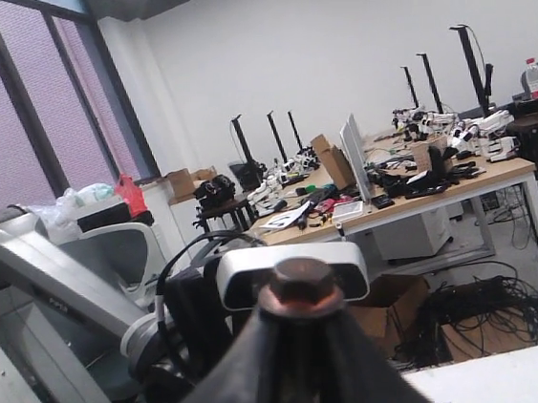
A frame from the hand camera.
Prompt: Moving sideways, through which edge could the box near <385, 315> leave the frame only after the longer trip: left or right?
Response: left

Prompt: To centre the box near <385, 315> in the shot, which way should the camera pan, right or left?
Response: right

